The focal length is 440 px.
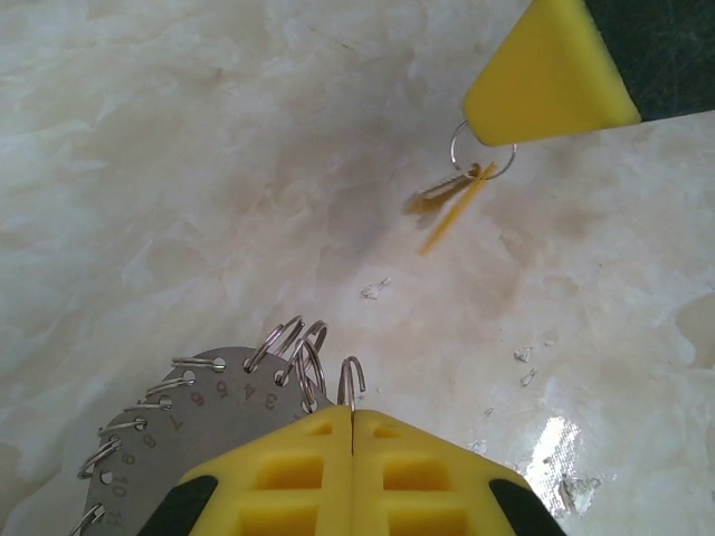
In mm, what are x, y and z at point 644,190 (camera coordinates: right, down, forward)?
(169, -47, 249)

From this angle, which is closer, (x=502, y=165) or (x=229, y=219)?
(x=229, y=219)

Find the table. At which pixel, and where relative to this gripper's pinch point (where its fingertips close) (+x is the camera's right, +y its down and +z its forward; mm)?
[168, 168], offset (-90, -85, 121)

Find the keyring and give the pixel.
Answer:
[212,422]

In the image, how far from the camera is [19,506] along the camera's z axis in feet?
0.482

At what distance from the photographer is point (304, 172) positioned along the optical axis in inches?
8.83

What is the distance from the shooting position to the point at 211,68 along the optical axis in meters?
0.249

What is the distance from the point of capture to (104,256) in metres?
0.190

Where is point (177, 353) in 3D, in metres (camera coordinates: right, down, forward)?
(-0.070, 0.033, 0.176)

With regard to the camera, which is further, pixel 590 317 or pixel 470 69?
pixel 470 69

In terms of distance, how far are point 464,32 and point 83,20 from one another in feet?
0.773

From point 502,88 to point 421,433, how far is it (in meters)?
0.082

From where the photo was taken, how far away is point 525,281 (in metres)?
0.212

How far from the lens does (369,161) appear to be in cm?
23.3

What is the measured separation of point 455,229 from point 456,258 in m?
0.017

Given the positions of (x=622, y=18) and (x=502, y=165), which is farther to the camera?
(x=502, y=165)

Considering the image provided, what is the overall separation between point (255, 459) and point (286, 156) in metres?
0.181

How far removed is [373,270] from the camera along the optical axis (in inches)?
8.03

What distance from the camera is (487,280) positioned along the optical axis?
0.688 ft
